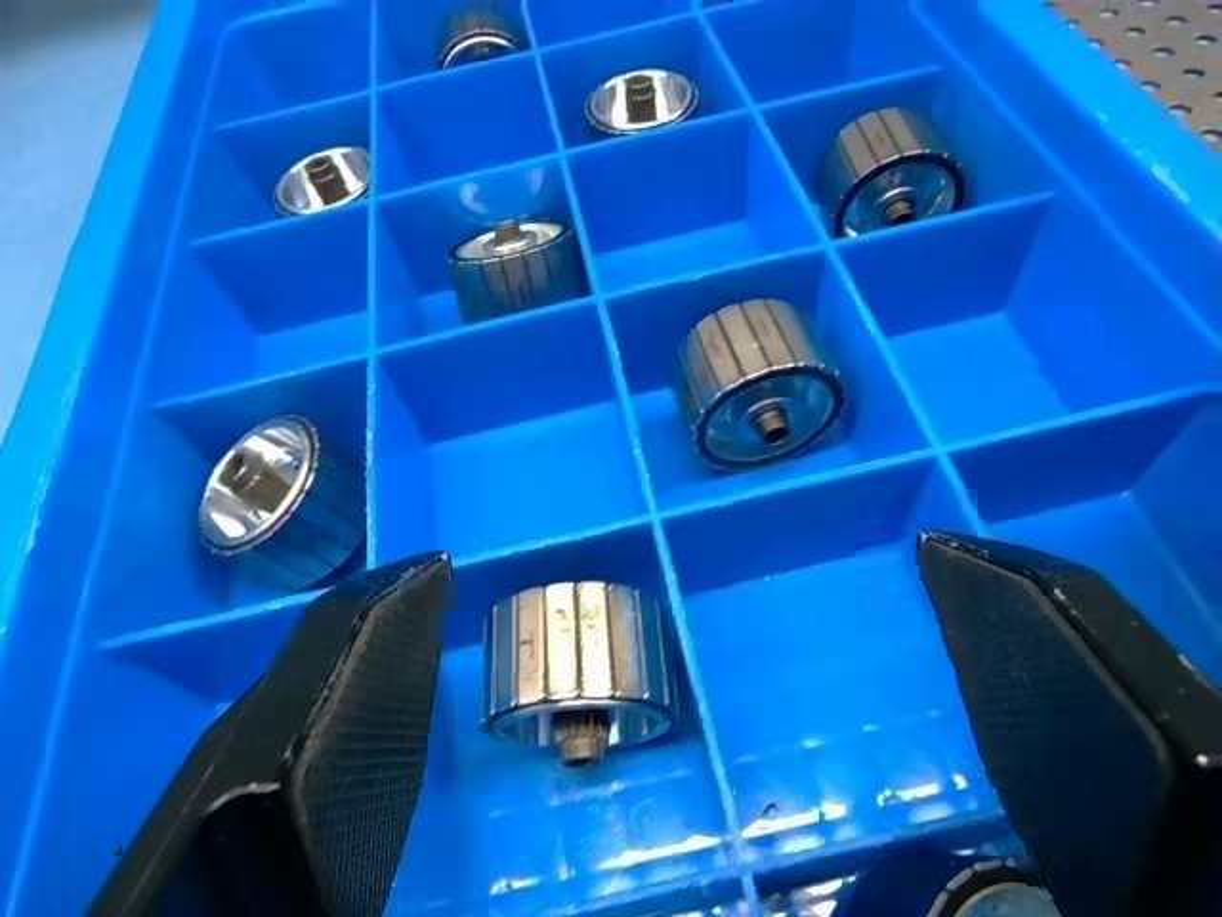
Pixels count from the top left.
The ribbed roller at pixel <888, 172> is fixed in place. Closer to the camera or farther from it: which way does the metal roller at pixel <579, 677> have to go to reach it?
Farther
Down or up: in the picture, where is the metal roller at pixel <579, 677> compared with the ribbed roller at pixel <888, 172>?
Down
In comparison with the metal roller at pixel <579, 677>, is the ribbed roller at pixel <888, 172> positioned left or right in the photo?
Right
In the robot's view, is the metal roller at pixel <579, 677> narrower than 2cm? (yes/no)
No
